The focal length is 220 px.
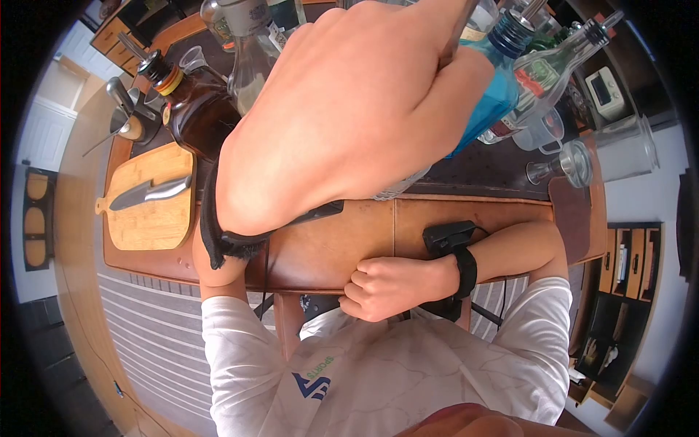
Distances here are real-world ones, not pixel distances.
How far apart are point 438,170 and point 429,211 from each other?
2.51 inches

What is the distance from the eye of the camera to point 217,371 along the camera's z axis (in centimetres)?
16.3

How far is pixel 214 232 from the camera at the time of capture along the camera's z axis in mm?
98

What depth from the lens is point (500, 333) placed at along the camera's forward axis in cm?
27.5

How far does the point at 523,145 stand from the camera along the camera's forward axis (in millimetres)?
307

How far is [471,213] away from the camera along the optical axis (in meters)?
0.30

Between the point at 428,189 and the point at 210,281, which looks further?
the point at 428,189

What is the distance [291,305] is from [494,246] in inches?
19.84

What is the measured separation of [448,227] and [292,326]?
48.5cm

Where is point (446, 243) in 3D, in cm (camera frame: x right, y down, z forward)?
(11.4, 2.3, 25.9)

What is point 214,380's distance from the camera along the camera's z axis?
159 mm

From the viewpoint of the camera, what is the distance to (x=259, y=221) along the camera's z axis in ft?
0.28

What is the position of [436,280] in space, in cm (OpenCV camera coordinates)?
(9.7, 6.5, 24.5)

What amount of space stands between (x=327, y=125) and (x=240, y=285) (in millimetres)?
250

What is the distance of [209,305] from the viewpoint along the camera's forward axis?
20.1 centimetres

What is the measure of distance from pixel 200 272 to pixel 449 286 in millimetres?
302

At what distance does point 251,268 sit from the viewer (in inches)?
11.01

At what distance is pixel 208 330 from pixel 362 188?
23.6 cm

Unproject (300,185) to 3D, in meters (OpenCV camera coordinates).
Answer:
(-0.019, -0.014, 0.078)
